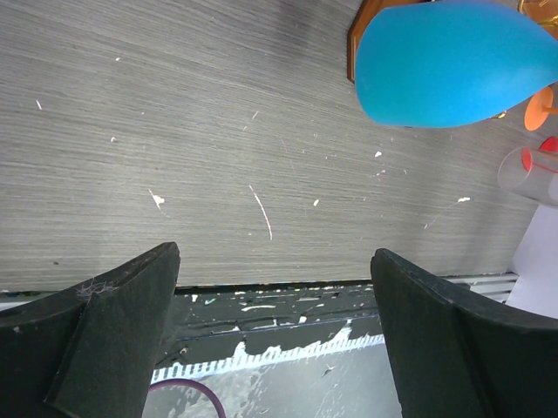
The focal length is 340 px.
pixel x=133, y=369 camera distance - 4.1 inches
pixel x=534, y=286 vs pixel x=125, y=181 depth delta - 18.4 inches
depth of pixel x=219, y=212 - 14.5 inches
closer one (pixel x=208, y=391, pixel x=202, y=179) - Pixel x=202, y=179
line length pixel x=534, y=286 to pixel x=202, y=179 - 32.4 inches
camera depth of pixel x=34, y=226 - 11.4 inches
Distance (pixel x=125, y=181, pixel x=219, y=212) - 3.9 inches
